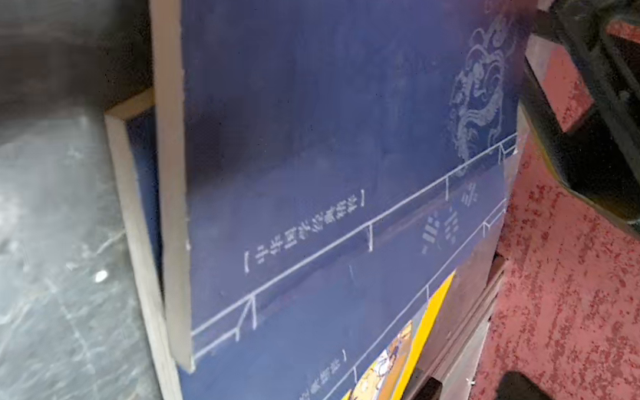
Comparing the spot at pixel (159,128) and the spot at pixel (488,59), the smaller distance from the camera belongs to the spot at pixel (159,128).
In camera coordinates, the spot at pixel (320,217) has a depth of 15 cm.
The depth of the spot at pixel (626,378) is 62 cm.
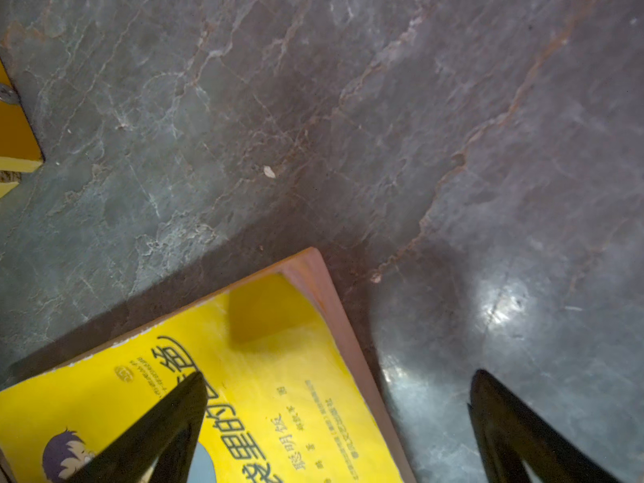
In camera coordinates, the spot at pixel (366,187) has a depth of 11 cm.
The depth of the spot at pixel (319,423) is 11 cm.
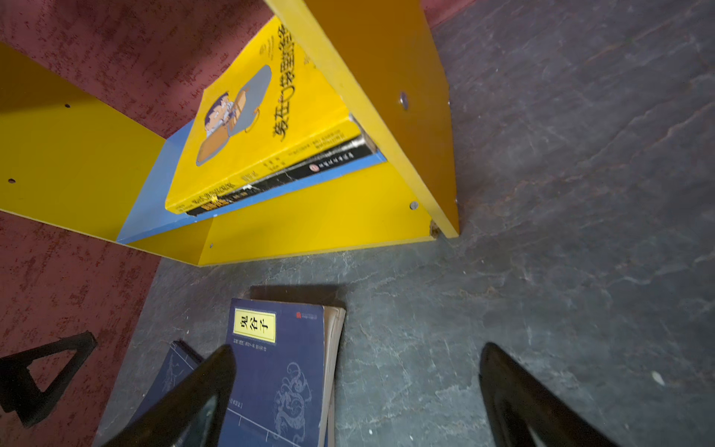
In camera coordinates, the spot at pixel (614,69) has a depth of 23 cm.
The depth of the spot at pixel (256,316) is 32 cm.
